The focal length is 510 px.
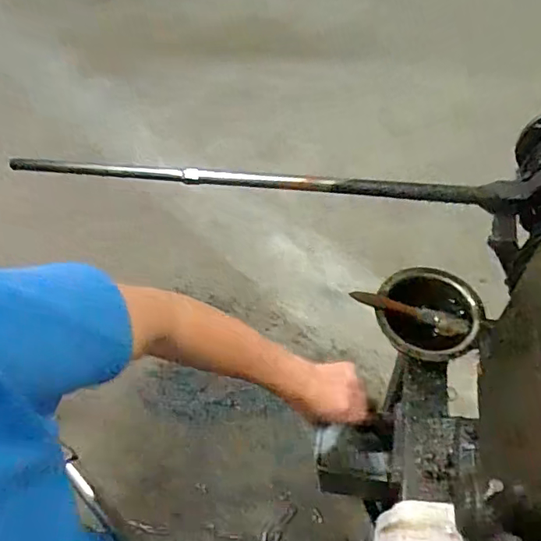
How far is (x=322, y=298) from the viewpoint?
155.5 centimetres

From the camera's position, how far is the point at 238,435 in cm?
135.2

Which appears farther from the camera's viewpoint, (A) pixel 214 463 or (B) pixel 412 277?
(A) pixel 214 463

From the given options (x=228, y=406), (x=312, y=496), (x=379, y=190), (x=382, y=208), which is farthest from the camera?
(x=382, y=208)

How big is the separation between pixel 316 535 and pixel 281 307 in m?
0.642

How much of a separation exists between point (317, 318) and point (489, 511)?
113.3cm

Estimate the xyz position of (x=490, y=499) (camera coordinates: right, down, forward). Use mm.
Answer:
(186, 193, 433)

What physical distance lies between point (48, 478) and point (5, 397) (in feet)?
0.207

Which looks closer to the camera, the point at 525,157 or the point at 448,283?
the point at 525,157

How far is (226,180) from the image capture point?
614 millimetres

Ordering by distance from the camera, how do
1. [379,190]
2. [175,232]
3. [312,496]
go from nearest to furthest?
[379,190] < [312,496] < [175,232]

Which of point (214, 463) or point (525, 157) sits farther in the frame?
point (214, 463)

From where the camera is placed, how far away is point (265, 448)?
1.324 meters

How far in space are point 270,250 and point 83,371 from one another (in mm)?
1489

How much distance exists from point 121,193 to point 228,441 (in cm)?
90.5

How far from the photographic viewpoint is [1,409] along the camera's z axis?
0.849ft

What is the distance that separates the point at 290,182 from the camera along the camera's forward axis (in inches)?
23.58

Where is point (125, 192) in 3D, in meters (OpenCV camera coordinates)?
(-0.490, -0.265, 1.734)

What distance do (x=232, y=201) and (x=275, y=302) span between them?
0.393 m

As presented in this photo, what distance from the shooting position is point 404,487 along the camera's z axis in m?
0.603

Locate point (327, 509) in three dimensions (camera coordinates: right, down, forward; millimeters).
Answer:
(135, 569, 1218)

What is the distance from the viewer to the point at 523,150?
597mm

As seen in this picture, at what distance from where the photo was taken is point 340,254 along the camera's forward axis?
1.760 m
